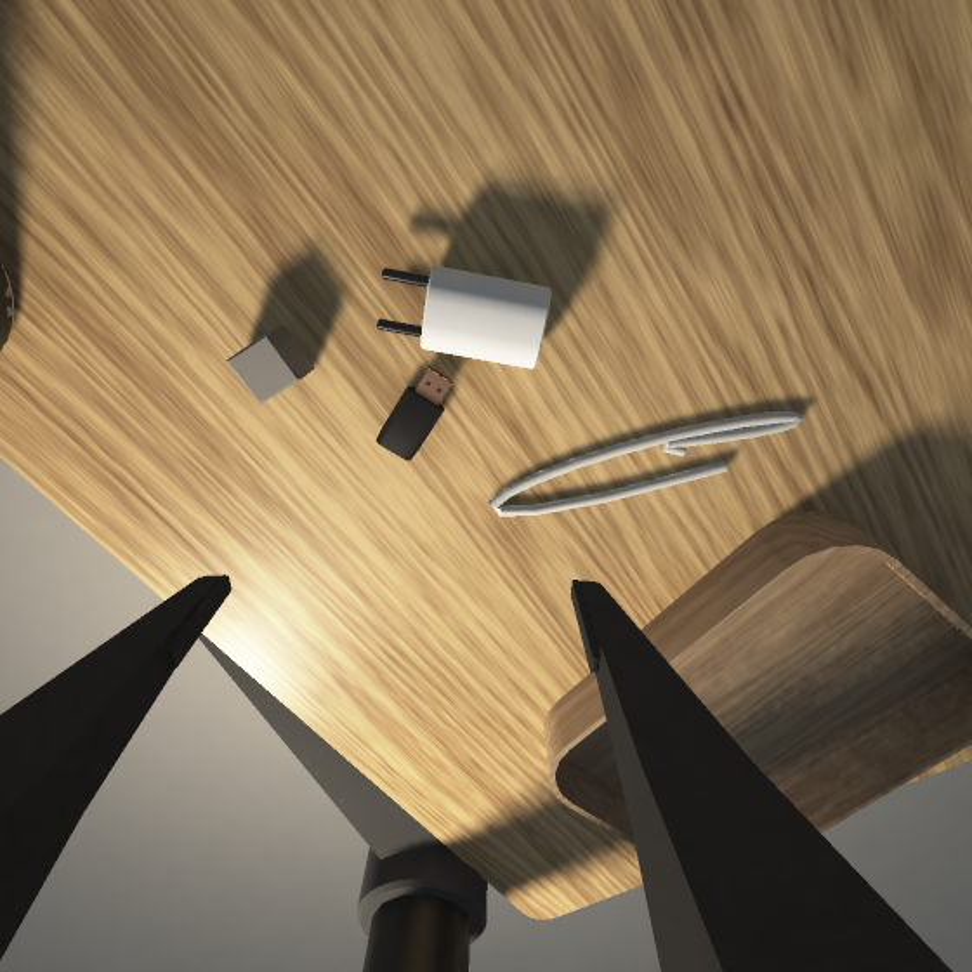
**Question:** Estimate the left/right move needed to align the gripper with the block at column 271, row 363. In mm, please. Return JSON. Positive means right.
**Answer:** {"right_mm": -61}

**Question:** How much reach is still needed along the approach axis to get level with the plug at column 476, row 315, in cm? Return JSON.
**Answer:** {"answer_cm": 9.0}

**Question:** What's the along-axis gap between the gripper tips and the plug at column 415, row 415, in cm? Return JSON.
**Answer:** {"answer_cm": 10.7}

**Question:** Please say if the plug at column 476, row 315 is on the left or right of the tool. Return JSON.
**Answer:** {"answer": "right"}

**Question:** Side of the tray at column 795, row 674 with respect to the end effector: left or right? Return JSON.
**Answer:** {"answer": "right"}

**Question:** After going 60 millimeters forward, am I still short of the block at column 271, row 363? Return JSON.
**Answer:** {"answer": true}

